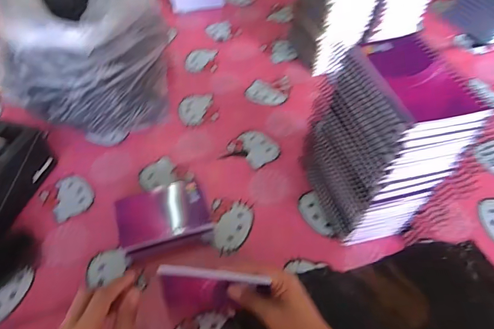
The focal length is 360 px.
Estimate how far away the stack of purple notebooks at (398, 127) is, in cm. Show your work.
Opposite edges: (461, 77), (332, 229)
True span: about 25.2 cm
Apparent span = sqrt((461 - 332)^2 + (229 - 77)^2) = 199 px
Depth = focal length * true span / apparent span = 360 * 25.2 / 199 = 45.6 cm
